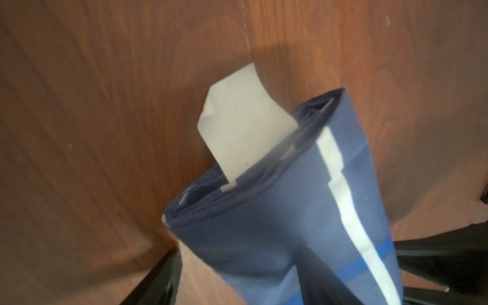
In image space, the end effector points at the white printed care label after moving up.
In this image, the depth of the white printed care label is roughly 0.09 m.
